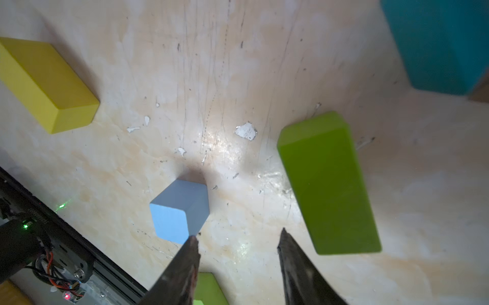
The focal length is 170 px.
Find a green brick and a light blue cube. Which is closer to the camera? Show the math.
Green brick: pixel (347, 218), depth ≈ 8.0 cm
Light blue cube: pixel (179, 208), depth ≈ 11.4 cm
Compare the depths: 8.0 < 11.4
Answer: green brick
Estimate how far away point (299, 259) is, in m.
0.075
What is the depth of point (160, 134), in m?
0.135
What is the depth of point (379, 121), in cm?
8.7
